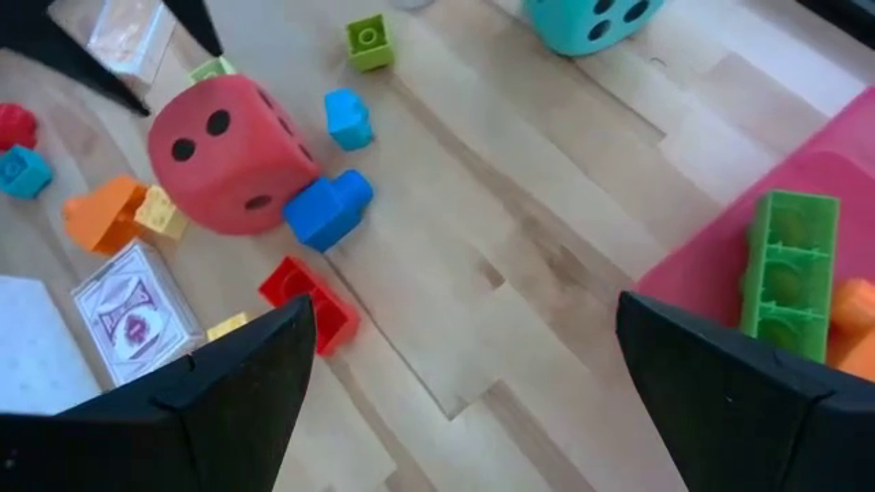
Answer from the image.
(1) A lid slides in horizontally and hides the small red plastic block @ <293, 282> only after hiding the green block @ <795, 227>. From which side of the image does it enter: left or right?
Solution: right
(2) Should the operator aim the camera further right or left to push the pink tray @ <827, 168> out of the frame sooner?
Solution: left
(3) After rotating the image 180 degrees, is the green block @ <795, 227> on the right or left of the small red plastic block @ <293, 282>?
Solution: left
